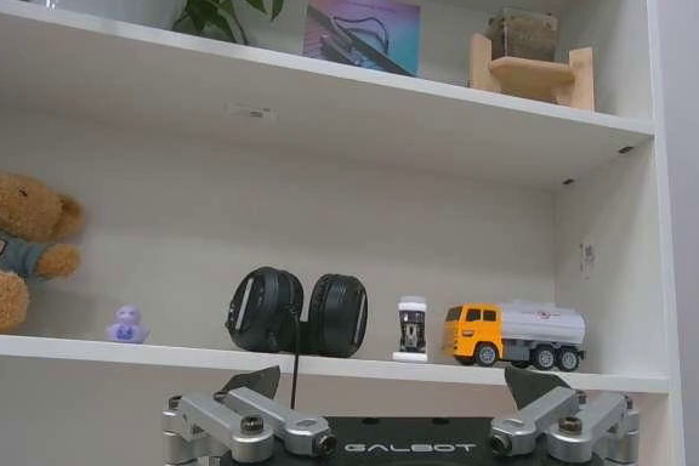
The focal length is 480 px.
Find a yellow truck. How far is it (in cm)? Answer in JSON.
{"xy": [520, 333], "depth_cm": 66.5}
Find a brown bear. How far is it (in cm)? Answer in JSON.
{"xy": [29, 215], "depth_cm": 60.2}
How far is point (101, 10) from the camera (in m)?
0.538
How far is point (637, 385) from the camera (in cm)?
57.1
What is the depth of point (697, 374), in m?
0.932
